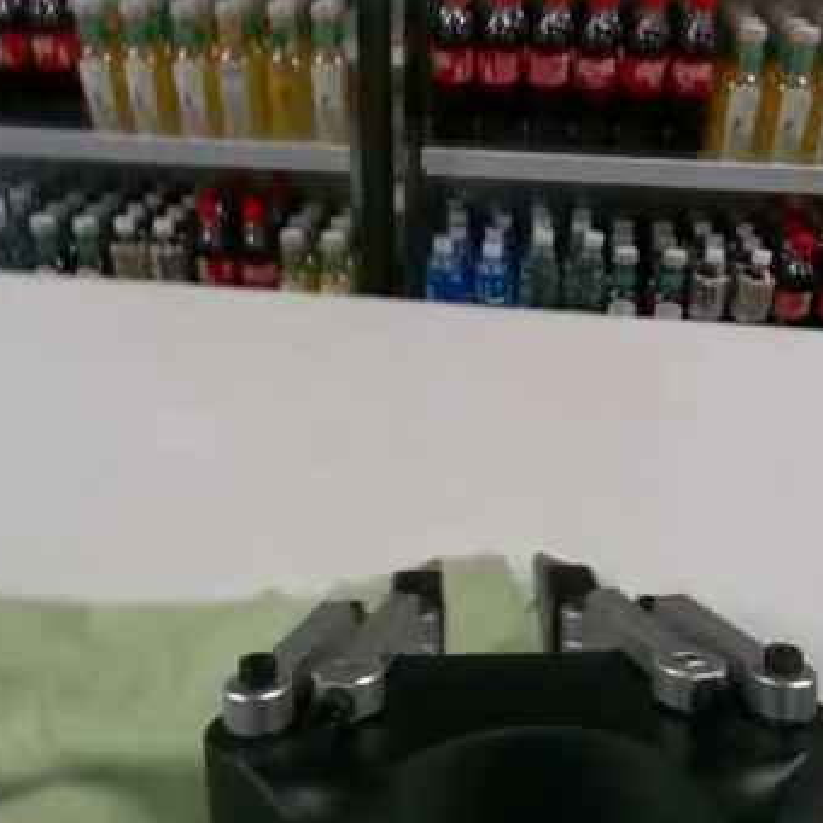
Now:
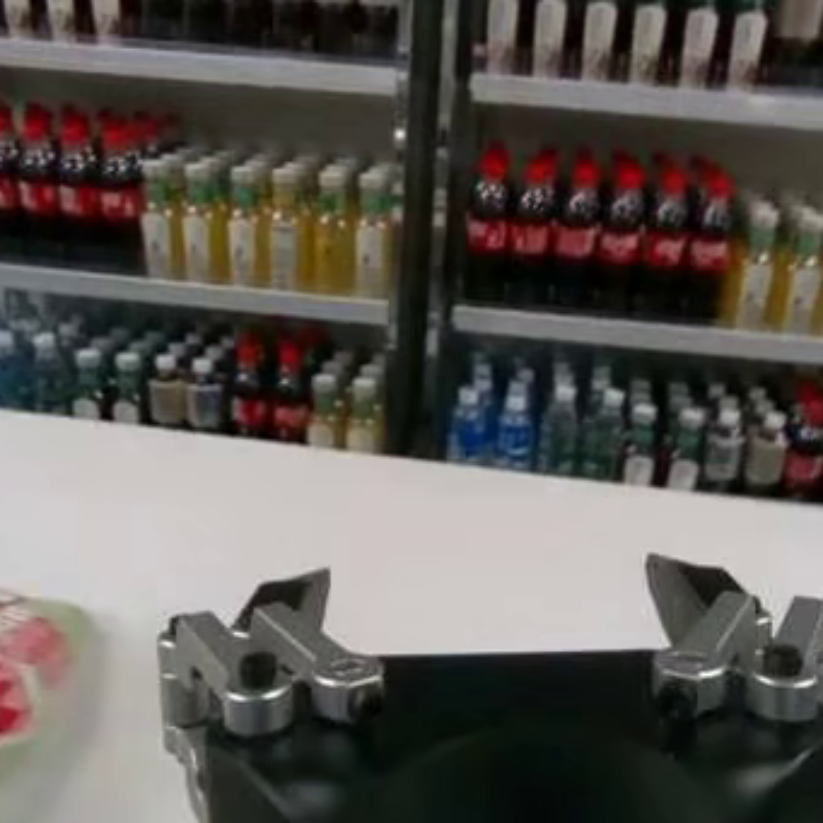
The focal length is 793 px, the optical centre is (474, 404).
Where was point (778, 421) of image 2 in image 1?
[765, 257]
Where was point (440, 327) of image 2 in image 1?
[408, 178]
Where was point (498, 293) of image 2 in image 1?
[468, 130]
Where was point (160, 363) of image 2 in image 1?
[119, 225]
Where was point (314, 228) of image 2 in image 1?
[267, 67]
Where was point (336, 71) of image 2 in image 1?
out of view
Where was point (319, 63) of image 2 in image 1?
out of view
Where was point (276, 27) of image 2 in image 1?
out of view
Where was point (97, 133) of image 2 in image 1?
out of view
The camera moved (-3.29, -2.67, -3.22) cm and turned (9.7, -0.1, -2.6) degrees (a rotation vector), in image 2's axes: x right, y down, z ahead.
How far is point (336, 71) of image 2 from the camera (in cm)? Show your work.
Same point in image 1: out of view, so can't triangulate
Depth: about 120.2 cm
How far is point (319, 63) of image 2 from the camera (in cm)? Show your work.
Same point in image 1: out of view, so can't triangulate
Depth: about 120.3 cm
